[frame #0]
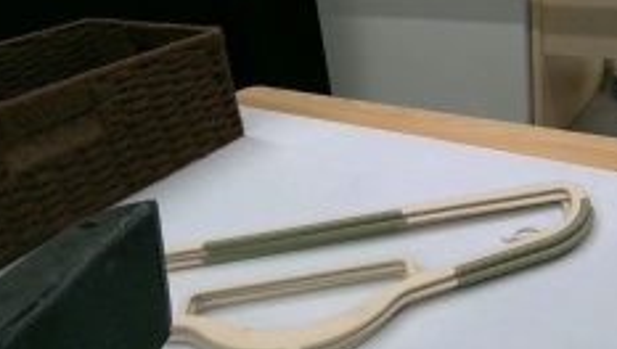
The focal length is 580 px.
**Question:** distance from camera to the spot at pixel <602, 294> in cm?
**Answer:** 32.1

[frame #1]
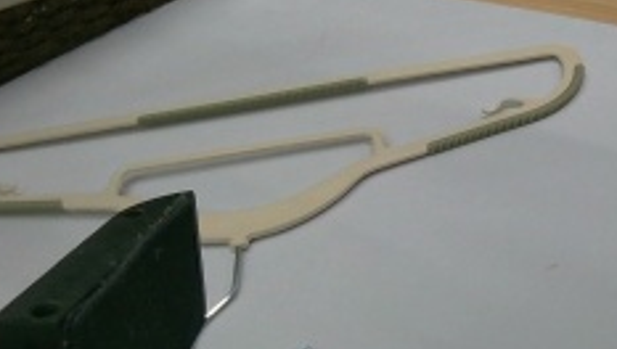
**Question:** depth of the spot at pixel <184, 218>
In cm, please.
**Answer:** 9.2

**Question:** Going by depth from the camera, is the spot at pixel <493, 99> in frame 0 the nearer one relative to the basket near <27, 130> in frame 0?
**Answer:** no

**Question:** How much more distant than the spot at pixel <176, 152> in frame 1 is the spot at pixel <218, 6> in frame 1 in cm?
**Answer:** 16.5

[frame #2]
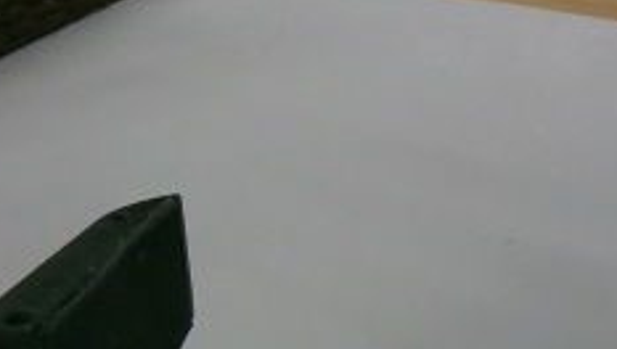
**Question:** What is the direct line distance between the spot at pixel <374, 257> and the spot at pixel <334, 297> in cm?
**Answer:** 2.6

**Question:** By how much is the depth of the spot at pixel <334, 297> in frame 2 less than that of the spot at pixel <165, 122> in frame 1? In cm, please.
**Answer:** 14.3

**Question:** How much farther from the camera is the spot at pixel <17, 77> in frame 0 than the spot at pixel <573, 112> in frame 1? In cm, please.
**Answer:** 41.1

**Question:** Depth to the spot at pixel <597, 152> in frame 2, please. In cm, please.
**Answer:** 27.3

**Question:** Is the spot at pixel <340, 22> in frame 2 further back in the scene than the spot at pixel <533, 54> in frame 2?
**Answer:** yes

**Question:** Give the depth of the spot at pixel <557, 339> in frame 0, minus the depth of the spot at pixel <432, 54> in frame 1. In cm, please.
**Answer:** -8.8

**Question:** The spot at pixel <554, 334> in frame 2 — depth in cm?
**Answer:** 20.4

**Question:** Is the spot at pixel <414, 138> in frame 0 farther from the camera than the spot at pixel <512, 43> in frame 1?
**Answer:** yes

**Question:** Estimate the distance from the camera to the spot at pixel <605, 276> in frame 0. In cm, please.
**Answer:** 33.3

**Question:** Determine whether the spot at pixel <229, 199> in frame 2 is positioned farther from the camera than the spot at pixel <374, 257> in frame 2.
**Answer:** yes

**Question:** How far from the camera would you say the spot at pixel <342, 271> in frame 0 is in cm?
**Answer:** 38.4

